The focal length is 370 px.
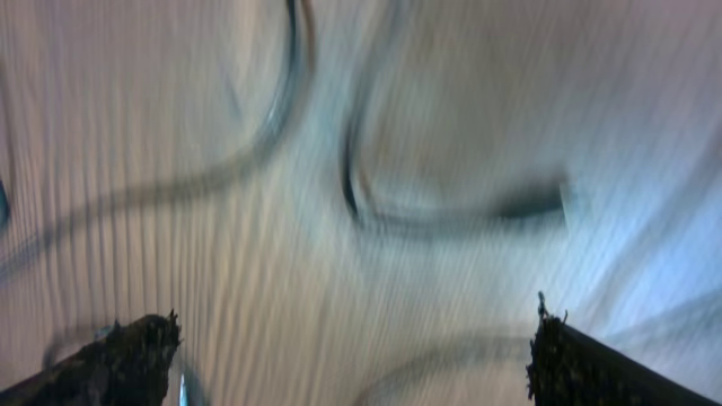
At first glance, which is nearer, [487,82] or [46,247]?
[487,82]

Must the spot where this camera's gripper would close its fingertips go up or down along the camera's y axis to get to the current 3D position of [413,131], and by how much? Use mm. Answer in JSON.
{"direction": "up", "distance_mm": 69}

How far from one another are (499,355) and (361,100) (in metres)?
0.160

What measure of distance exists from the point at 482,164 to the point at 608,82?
0.208 ft

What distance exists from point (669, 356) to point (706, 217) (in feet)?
0.253

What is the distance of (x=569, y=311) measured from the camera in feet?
0.630

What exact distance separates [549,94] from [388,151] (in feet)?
0.256

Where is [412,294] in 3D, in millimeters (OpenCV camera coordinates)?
(30, 52, 204)

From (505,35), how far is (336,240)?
0.425ft

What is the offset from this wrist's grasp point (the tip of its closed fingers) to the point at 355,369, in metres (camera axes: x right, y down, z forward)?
(-0.001, 0.068, 0.129)

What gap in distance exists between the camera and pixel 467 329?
20.5 cm

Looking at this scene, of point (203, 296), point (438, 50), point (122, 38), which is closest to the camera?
point (438, 50)

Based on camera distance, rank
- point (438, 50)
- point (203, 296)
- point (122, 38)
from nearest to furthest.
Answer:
1. point (438, 50)
2. point (122, 38)
3. point (203, 296)

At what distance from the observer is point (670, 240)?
0.570 ft

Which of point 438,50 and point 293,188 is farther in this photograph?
point 293,188

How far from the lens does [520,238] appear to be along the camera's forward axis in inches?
7.30

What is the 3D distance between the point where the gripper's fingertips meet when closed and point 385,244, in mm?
105

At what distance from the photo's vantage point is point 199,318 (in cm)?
23.3

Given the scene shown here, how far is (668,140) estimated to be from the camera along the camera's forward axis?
16.3 cm

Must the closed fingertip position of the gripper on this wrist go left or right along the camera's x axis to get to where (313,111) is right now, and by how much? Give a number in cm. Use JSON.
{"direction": "left", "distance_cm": 2.2}

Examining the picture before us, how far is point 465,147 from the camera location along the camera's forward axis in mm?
178

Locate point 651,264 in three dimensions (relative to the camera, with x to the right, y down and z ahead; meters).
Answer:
(0.145, 0.031, 0.178)

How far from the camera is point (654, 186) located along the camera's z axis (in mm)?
168

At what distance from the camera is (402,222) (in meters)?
0.193

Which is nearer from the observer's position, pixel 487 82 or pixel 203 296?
pixel 487 82

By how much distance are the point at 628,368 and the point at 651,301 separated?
0.154 metres

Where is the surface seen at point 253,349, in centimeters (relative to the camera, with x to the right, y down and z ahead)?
(-6.7, 9.4, 23.3)
